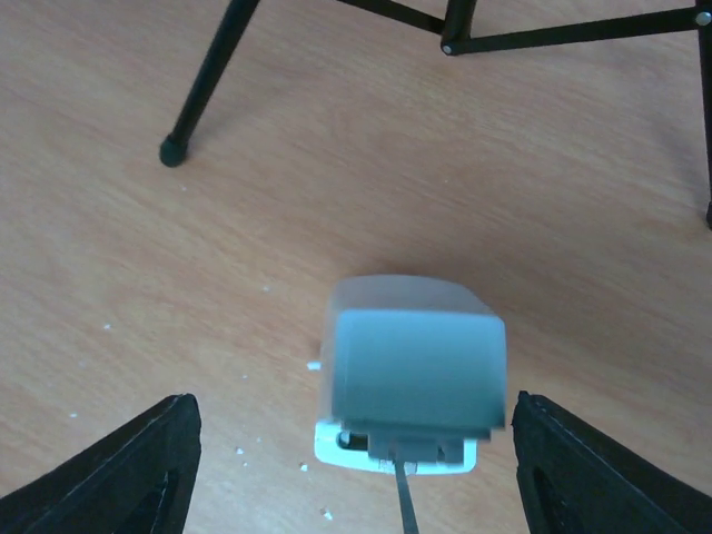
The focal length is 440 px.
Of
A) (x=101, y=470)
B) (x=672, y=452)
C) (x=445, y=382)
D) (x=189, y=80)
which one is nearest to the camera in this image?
(x=101, y=470)

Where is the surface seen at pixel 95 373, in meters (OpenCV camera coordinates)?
(-0.176, 0.075, 0.296)

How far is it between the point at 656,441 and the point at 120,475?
309 millimetres

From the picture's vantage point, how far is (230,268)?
30.7 cm

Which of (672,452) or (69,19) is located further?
(69,19)

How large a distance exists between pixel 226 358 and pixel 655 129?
1.128ft

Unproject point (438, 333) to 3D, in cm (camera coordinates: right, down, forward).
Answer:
(1.9, 1.5, 9.7)

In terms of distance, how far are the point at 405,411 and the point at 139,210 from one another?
29.2 centimetres

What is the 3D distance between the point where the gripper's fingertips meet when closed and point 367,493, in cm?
20.5

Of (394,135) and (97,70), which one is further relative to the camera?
(97,70)

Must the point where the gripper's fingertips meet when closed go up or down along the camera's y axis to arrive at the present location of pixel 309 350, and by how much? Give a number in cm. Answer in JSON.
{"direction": "down", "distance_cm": 2.4}

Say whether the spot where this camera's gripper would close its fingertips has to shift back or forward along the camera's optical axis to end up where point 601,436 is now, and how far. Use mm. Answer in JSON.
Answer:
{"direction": "back", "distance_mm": 24}

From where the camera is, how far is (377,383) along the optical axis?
0.312 feet

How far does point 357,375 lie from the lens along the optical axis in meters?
0.096

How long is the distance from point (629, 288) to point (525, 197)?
0.090 metres

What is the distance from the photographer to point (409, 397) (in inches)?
3.69

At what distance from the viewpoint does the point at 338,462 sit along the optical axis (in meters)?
0.218

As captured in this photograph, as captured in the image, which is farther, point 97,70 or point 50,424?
point 97,70

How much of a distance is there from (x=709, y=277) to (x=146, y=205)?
394 mm

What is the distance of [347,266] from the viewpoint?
303mm

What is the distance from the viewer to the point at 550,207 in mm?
304

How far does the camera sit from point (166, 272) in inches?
12.18

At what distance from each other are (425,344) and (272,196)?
9.57 inches

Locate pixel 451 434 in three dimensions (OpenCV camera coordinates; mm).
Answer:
(21, 36, 91)

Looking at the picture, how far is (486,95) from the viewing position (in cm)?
32.6

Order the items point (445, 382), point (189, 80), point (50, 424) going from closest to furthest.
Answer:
1. point (445, 382)
2. point (50, 424)
3. point (189, 80)

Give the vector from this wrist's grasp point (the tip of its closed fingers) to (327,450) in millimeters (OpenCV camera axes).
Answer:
(-13, 58, 119)
